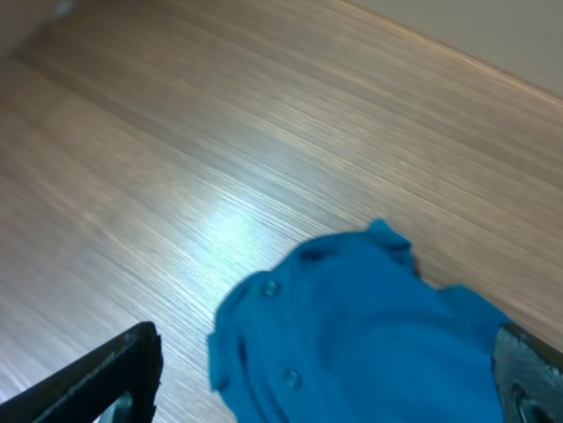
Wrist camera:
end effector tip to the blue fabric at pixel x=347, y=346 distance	17.3 cm
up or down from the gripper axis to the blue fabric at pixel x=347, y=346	down
